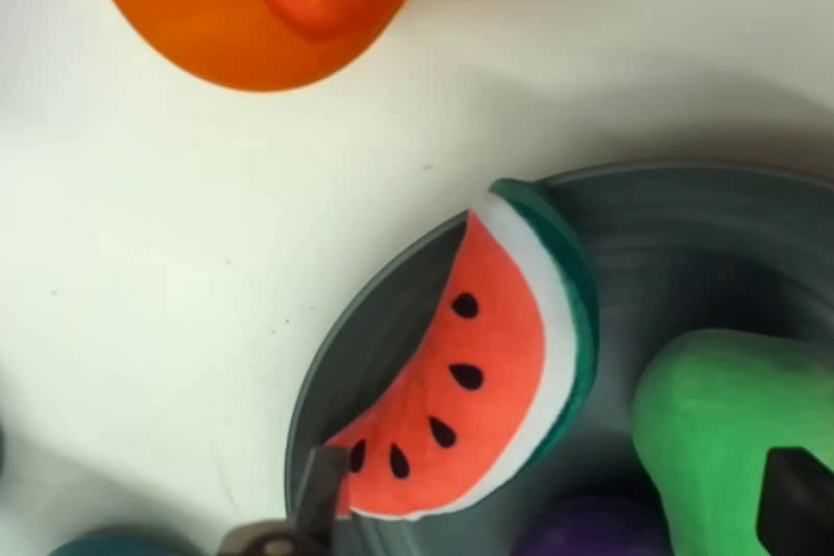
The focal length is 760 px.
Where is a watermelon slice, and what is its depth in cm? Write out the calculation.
Position in the image: (471, 412)
Opposite edges: (423, 339), (565, 426)
Size in the image = √((565 - 423)² + (426 - 339)²) = 167 px
Actual size ≈ 4.9 cm
Depth = focal length · actual size / size in the image = 760 · 4.9 / 167 = 22.3 cm
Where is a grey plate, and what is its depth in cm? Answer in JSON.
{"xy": [759, 250], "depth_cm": 22.8}
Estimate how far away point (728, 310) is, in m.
0.244
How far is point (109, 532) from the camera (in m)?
0.345
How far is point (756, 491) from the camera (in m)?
0.194
